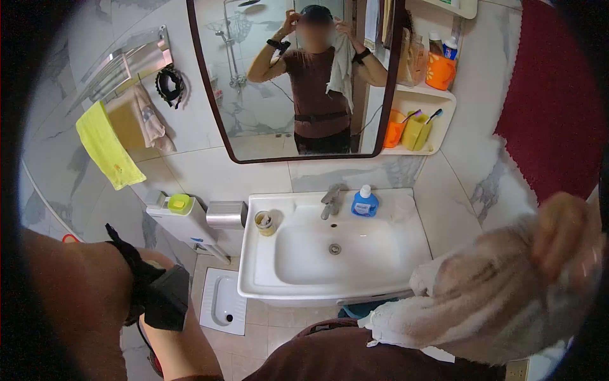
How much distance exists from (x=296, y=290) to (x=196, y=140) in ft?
2.306

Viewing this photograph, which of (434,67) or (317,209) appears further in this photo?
(317,209)

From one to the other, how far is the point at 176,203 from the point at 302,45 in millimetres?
1018

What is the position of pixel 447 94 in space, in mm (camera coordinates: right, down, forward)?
(384, -276, 429)

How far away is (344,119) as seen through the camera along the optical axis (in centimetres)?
95.4

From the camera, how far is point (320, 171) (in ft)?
2.615

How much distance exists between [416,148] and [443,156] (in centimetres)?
12.9

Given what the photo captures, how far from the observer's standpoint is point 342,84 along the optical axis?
80.1 cm

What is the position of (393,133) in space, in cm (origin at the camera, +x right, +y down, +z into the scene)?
(23.5, -17.0, 55.0)

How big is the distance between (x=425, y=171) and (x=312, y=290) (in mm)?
680

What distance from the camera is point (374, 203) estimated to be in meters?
0.817

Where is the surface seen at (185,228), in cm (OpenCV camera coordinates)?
(-75.0, 22.5, 92.0)

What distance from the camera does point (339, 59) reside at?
0.697 m

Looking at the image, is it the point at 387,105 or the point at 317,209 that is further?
the point at 317,209

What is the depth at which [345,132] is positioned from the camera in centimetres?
104.4

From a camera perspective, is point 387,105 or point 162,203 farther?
point 162,203

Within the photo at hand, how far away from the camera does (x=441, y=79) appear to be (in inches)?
15.33

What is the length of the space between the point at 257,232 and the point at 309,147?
57.9cm

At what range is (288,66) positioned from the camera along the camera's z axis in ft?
2.813

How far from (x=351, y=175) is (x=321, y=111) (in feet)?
1.189

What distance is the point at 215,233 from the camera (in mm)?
1060
